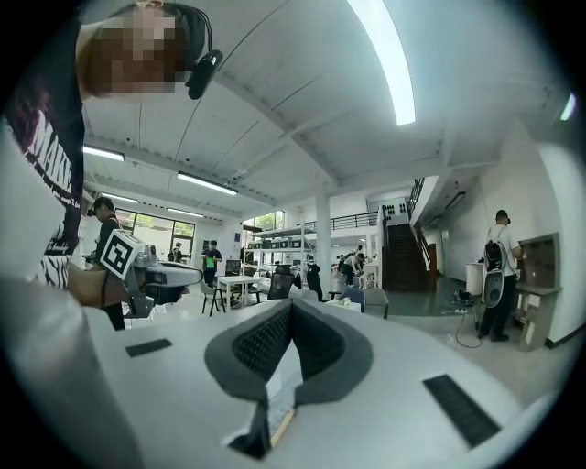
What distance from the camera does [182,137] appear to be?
1462 millimetres

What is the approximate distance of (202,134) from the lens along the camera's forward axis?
58.32 inches

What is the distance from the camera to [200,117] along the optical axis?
3.998 feet

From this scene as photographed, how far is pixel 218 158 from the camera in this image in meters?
2.021

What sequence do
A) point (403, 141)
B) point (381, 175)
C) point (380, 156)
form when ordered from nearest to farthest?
point (403, 141) → point (380, 156) → point (381, 175)

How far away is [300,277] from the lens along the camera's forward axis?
7.701ft

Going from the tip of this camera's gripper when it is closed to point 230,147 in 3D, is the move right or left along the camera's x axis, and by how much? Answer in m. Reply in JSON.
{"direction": "left", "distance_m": 0.950}

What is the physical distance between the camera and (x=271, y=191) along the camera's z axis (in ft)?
10.957

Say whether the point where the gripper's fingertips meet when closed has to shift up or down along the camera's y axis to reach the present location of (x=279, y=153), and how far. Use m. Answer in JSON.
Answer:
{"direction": "up", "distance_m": 1.297}

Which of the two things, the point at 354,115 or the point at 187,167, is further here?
the point at 187,167

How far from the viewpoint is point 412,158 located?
1724mm

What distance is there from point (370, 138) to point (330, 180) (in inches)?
40.29

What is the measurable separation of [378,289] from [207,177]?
3.709 m

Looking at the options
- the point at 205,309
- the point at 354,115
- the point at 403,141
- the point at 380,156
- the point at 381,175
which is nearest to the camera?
the point at 354,115

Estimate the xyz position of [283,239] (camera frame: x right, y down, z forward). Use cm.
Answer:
(-20.6, 15.4, 292.2)

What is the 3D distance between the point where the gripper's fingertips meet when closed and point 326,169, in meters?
2.431

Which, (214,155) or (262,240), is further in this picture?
(262,240)

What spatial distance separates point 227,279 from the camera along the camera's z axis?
2655 mm

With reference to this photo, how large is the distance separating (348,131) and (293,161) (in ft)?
3.311

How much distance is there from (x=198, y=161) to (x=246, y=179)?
1.022 m

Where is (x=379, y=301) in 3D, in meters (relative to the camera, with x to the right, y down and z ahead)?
(1.266, 1.019, 1.703)

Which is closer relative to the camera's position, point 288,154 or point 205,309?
point 288,154

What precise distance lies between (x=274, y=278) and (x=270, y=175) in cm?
201.2

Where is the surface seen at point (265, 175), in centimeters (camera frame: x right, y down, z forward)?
(-54.1, -113.8, 261.7)

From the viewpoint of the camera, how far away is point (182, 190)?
2.990 meters

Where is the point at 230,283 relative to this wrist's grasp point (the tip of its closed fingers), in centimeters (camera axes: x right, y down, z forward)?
(-121.0, 94.1, 234.7)

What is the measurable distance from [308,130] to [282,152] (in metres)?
0.561
